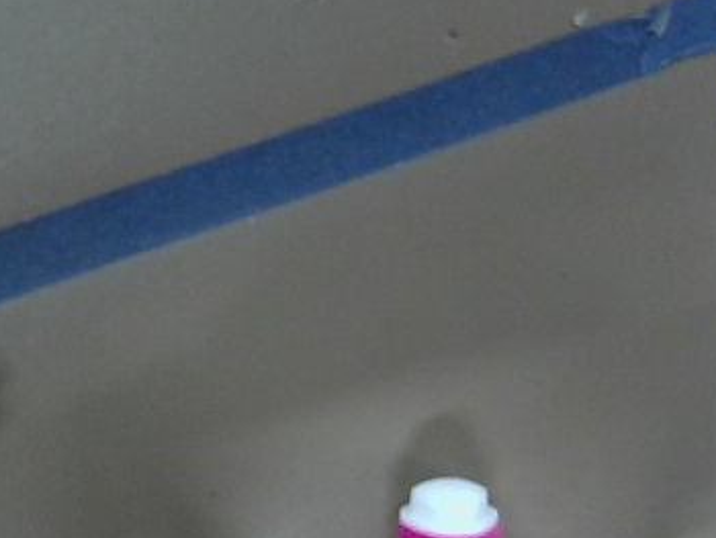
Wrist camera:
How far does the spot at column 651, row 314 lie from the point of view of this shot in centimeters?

About 15.3 cm.

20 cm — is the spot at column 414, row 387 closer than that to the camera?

Yes.

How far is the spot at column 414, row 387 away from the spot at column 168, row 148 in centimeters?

About 5.2 cm.

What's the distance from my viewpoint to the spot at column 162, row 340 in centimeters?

About 14.5 cm.

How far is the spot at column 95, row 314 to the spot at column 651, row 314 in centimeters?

About 8.7 cm.

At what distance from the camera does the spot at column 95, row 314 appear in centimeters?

About 14.4 cm.

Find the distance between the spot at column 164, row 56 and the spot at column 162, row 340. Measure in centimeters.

About 4.2 cm.

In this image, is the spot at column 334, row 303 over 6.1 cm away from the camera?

Yes.

